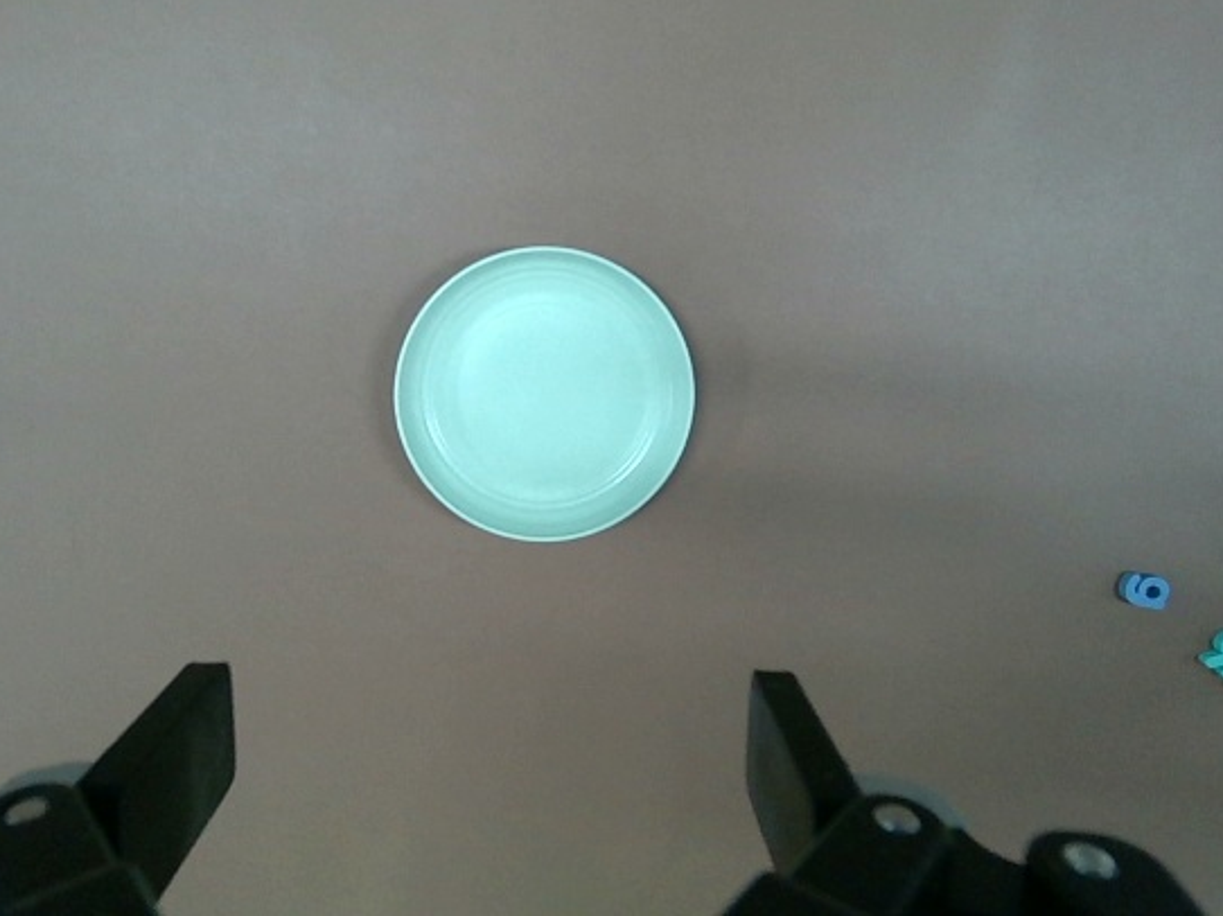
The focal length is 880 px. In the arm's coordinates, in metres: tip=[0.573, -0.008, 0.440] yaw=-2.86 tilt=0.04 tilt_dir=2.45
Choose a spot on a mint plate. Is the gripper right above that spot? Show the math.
Mint plate: at (547, 395)
Where the gripper would land: (519, 396)
Error right in the image ≈ 0.020 m
Error up in the image ≈ 0.000 m
Image right, in the arm's axes = (cos(yaw), sin(yaw)) = (cos(-2.86), sin(-2.86)) = (-0.961, -0.278)
Image up, in the arm's axes = (-sin(yaw), cos(yaw)) = (0.278, -0.961)
Move = error right × image right + error up × image up = 0.020 × (-0.961, -0.278) + 0.000 × (0.278, -0.961) = (-0.019, -0.006) m
Goal = tip + move = (0.573, -0.008) + (-0.019, -0.006) = (0.554, -0.014) m
Distance to move = √((-0.019)² + (-0.006)²) = 0.01992 m
Lined up (within 0.02 m)? 0.01992 < 0.02, so yes
